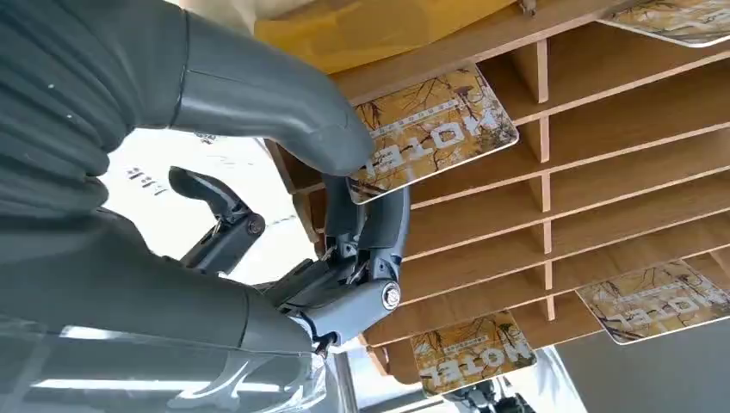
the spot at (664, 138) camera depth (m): 0.150
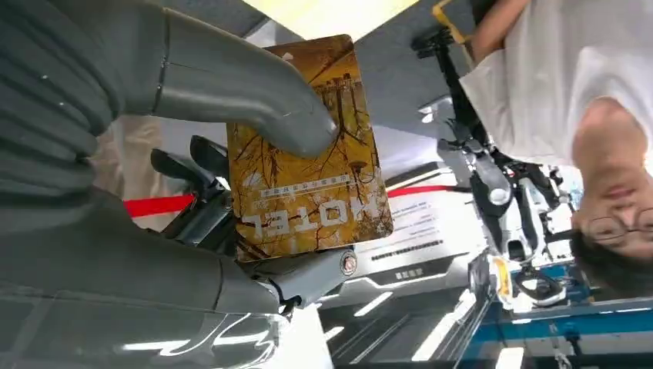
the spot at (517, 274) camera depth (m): 1.896
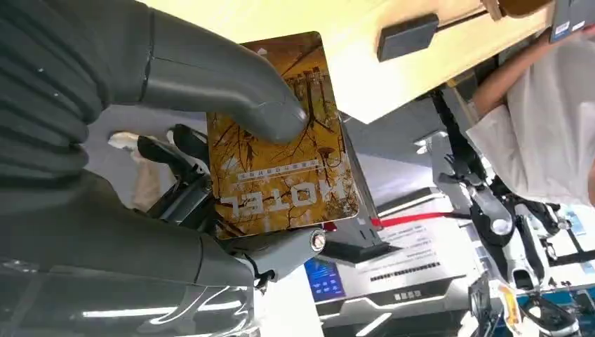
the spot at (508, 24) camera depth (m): 0.427
